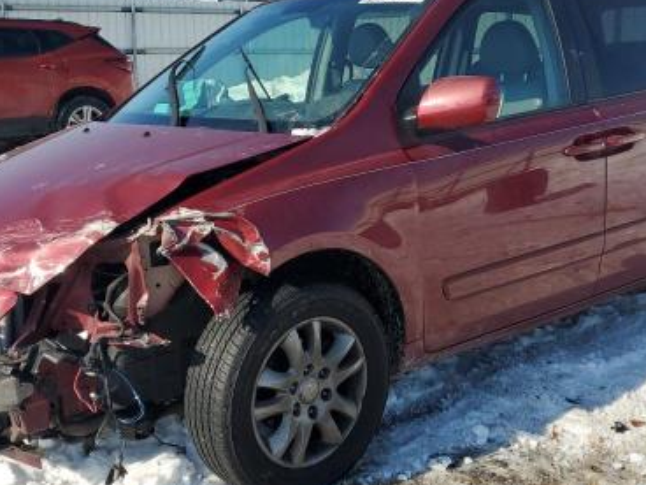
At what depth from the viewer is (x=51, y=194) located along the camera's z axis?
3077mm

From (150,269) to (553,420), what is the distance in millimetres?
1896

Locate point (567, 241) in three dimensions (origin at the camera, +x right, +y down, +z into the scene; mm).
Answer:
(1086, -4, 3842)

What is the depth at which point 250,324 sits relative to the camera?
2886mm

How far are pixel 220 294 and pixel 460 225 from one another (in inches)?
44.2

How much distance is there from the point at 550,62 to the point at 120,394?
7.68ft

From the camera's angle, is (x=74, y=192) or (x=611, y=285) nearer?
(x=74, y=192)

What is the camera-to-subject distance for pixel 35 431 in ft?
9.03

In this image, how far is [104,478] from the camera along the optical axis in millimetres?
3259

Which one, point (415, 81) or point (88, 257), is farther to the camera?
point (415, 81)

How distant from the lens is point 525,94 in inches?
148

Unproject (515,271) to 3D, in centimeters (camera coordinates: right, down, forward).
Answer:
(81, 12, 366)

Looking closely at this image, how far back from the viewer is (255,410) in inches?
117

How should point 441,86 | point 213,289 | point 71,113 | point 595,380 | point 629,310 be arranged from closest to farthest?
1. point 213,289
2. point 441,86
3. point 595,380
4. point 629,310
5. point 71,113

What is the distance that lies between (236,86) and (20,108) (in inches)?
329

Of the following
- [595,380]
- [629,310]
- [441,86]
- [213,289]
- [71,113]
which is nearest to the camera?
[213,289]

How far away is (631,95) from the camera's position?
13.5 feet

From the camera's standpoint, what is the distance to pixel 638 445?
137 inches

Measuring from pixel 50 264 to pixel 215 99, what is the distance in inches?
50.1

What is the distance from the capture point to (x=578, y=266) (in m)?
3.94

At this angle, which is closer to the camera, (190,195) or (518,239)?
(190,195)

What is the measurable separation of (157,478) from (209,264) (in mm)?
933

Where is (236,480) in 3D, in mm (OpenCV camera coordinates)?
(-292, 801, 2973)
